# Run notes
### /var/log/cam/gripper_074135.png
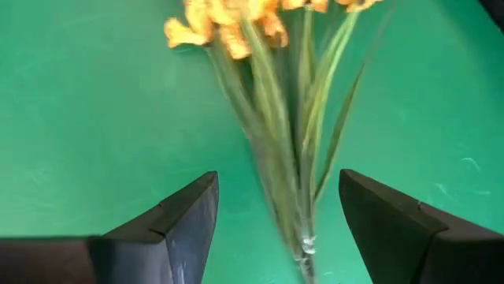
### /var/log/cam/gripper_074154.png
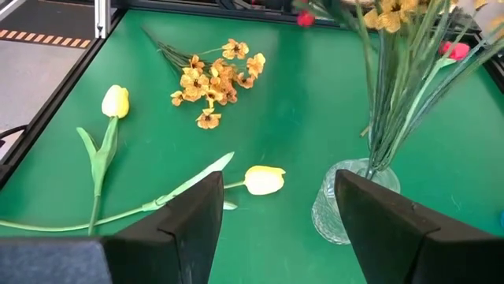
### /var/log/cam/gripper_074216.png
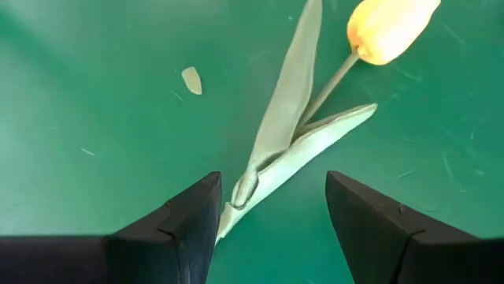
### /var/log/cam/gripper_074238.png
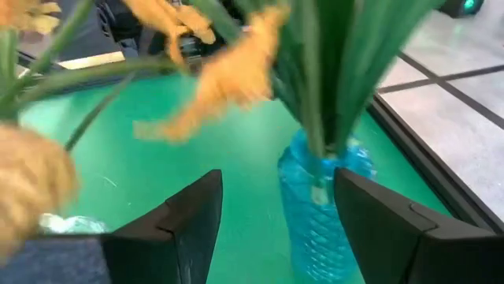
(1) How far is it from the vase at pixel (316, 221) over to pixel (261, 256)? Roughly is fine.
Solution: 101mm
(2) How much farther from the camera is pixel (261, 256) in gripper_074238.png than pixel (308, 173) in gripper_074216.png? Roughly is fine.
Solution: 96mm
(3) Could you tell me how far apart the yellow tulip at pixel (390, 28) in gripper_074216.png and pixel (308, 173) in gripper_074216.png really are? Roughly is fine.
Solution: 81mm
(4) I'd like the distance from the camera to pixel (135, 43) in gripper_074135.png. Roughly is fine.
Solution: 141mm
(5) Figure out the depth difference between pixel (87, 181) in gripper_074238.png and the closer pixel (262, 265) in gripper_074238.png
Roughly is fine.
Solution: 110mm
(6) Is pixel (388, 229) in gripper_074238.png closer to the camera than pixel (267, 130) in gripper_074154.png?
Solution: yes
